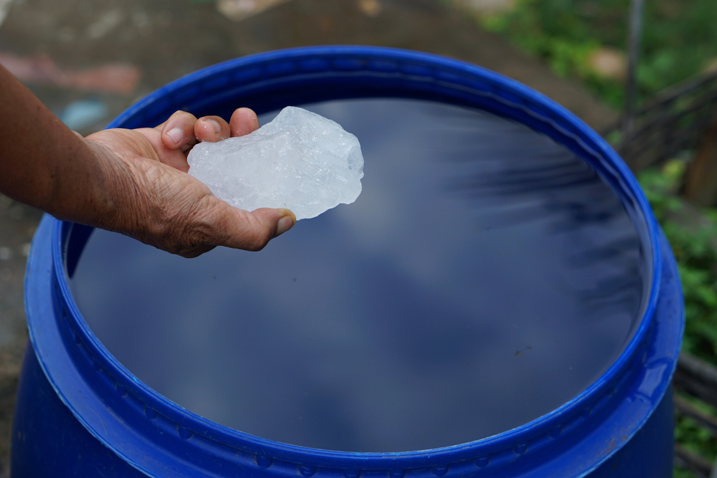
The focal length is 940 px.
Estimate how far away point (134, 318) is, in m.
0.617
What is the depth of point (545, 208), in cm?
70.5
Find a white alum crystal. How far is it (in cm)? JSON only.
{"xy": [284, 165], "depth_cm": 64.5}
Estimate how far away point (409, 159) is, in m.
0.732
